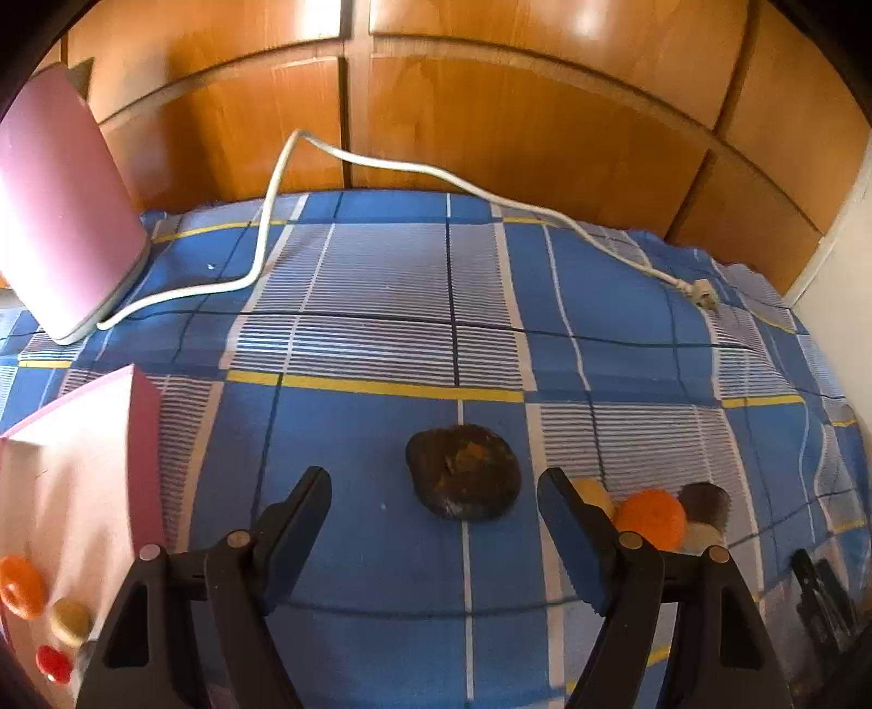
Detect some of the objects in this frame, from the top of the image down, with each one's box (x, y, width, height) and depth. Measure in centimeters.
dark brown stone: [406, 424, 115, 97], 12.6 cm
yellow ball: [571, 478, 44, 42], 13.4 cm
orange ball: [614, 489, 72, 62], 11.5 cm

